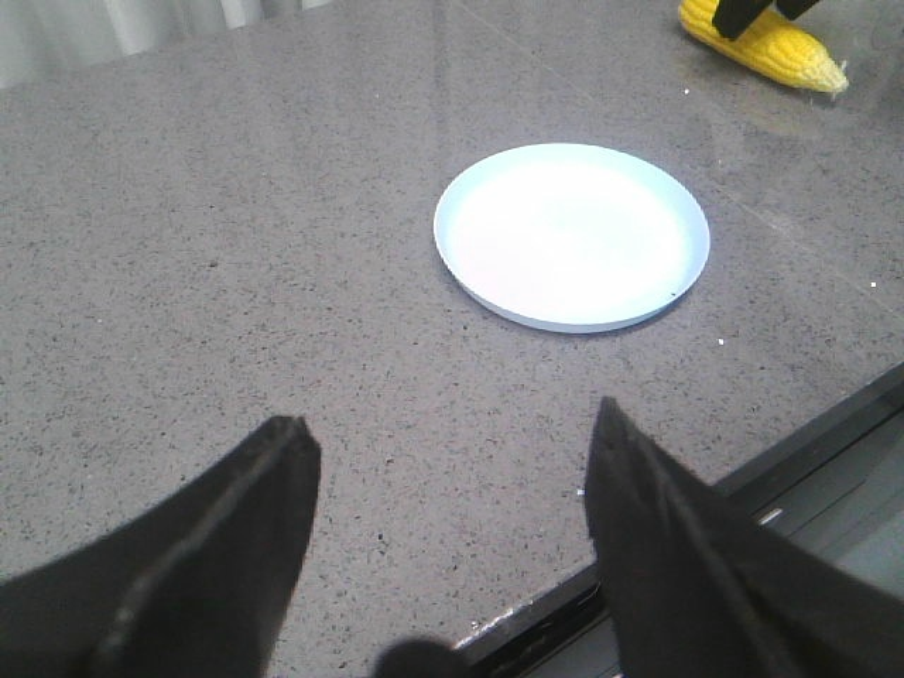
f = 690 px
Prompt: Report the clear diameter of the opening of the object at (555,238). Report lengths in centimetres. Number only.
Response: 17.3

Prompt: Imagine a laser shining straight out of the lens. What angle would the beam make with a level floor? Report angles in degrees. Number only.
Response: 50

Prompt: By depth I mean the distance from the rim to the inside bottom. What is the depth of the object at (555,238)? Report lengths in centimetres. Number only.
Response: 1.5

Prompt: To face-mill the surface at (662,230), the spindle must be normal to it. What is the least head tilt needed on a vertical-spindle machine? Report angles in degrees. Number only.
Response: 9

